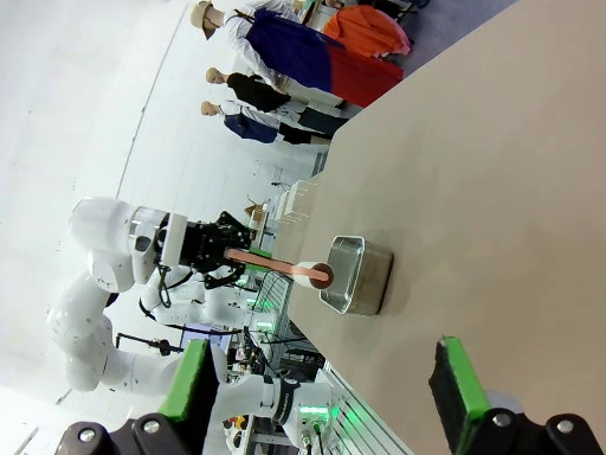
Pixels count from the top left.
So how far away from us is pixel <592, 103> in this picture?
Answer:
1.1 ft.
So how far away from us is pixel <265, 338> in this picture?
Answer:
7.2 ft.
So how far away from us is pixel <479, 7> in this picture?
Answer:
7.8 ft.
